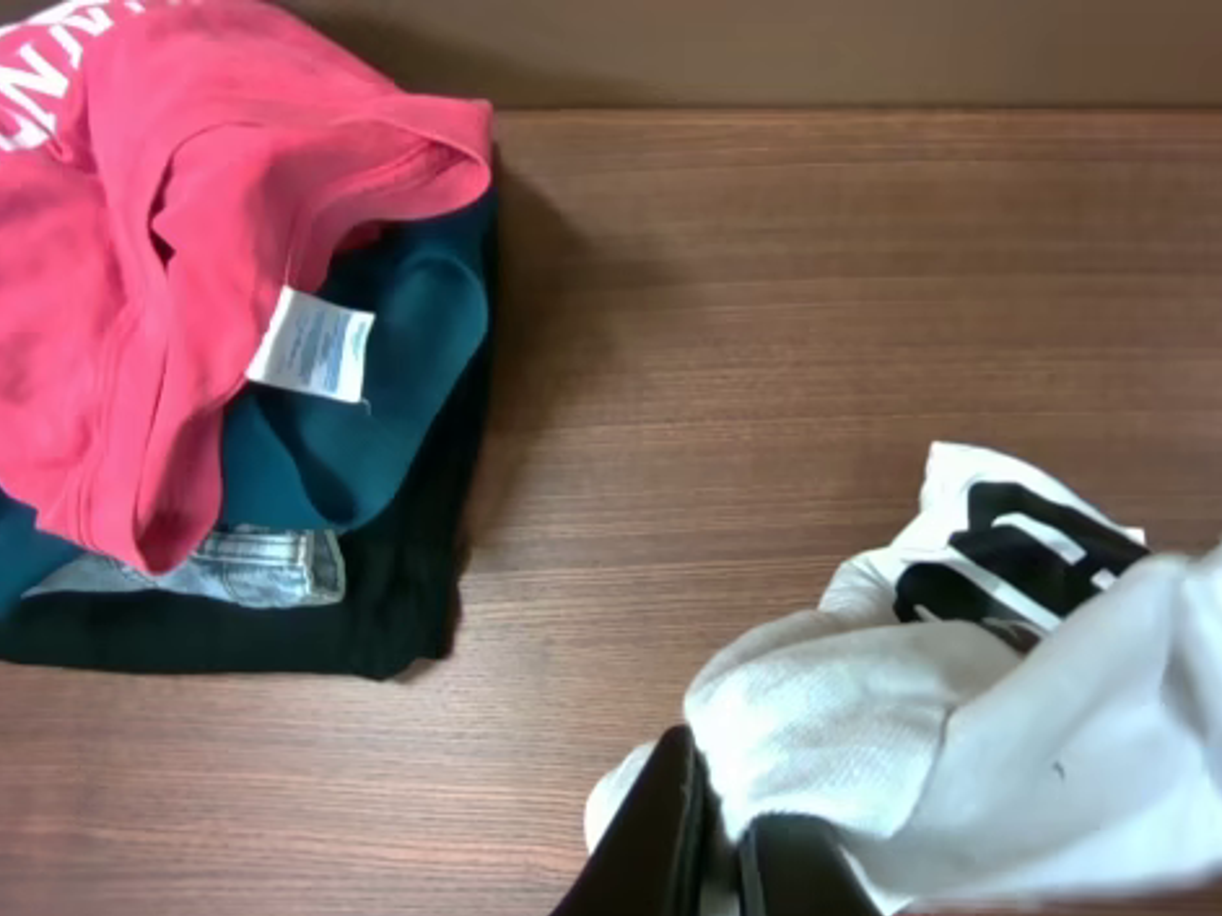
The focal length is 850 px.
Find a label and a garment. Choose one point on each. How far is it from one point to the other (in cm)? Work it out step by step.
Label: at (307, 361), depth ≈ 29.7 cm
Garment: at (151, 144), depth ≈ 27.3 cm
Offset across the image ≈ 7.9 cm
Depth offset = 29.7 − 27.3 = 2.4 cm
Distance = √(offset across the image² + depth offset²) = √(7.9² + 2.4²) = 8.3 cm
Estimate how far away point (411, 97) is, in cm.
29.5
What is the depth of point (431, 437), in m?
0.379
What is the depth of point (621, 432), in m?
0.405
